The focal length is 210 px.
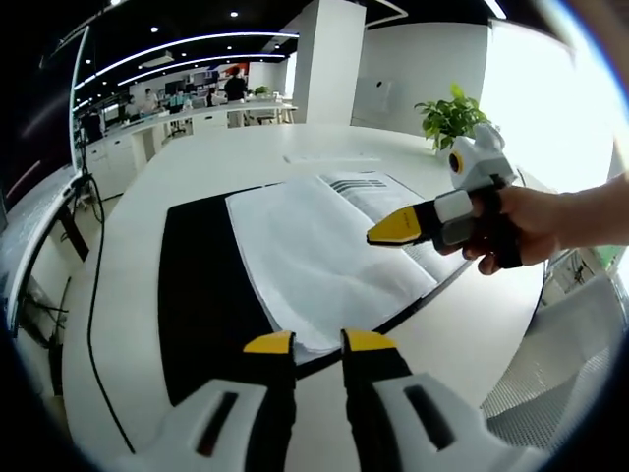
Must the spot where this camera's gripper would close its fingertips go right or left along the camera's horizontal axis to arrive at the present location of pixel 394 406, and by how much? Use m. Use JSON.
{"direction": "right", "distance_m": 0.020}

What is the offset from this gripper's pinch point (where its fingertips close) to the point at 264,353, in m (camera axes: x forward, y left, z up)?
(-0.032, 0.028, 0.004)

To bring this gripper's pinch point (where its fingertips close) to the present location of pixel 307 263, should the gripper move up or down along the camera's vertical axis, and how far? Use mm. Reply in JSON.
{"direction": "up", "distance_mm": 28}

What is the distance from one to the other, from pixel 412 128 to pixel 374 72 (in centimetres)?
127.9

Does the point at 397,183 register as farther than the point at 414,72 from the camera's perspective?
No

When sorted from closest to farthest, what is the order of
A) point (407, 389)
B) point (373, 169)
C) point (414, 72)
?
1. point (407, 389)
2. point (373, 169)
3. point (414, 72)

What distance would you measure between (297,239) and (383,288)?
12.2 cm

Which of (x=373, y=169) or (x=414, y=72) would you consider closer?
(x=373, y=169)

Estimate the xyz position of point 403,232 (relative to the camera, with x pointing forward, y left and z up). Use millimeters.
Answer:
(173, -76, 3)

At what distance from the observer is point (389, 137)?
99.7cm

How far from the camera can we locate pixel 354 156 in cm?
57.9

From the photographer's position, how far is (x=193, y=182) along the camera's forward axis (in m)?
0.384

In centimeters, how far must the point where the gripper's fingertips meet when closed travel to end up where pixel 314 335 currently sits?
6.0

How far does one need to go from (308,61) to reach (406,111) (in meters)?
1.557

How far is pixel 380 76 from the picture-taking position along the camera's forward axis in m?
2.511

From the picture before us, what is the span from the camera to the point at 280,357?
0.081 metres

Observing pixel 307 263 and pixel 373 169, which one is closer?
pixel 307 263

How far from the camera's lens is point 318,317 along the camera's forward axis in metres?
0.182

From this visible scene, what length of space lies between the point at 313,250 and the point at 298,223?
0.182 feet

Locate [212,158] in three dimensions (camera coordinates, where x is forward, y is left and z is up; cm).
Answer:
(50.2, 29.5, 21.8)

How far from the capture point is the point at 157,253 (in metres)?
0.220

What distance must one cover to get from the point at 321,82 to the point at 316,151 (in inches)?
97.70

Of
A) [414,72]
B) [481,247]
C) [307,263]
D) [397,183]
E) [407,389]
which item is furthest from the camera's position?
[414,72]

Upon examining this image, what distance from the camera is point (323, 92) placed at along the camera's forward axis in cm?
237.3

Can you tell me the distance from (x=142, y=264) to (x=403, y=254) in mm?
346

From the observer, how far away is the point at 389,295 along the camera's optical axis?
0.204 metres

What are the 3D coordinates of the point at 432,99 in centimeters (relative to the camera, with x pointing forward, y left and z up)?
(198.8, -152.6, 180.6)
